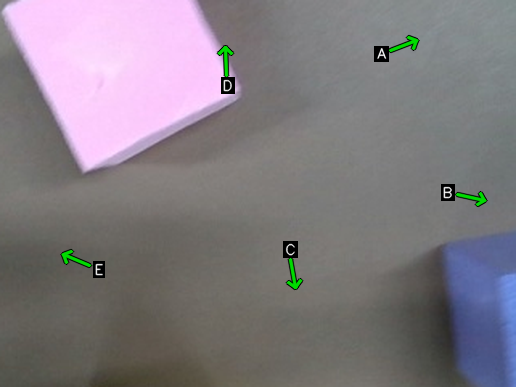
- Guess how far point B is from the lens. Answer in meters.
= 0.277
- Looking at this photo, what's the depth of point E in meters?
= 0.272
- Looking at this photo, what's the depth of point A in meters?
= 0.269
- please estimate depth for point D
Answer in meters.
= 0.266
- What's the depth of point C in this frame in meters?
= 0.277
